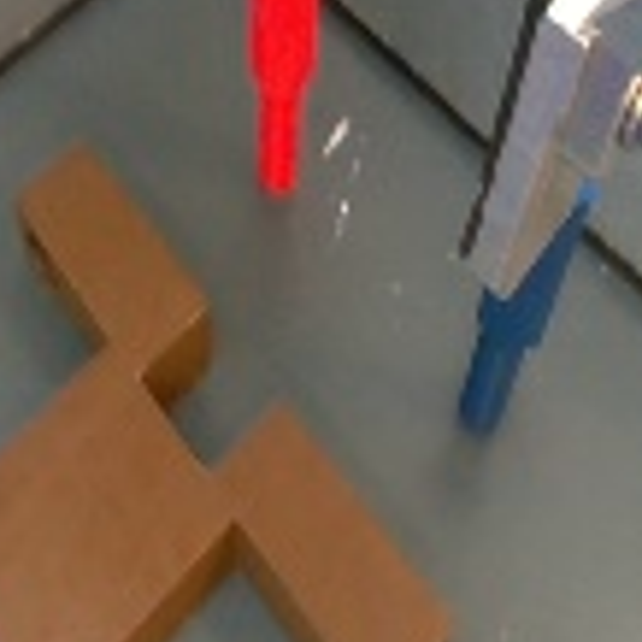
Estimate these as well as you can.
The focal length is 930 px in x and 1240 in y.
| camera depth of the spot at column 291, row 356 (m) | 0.334 |
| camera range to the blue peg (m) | 0.292 |
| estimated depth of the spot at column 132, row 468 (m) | 0.279 |
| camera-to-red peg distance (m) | 0.305 |
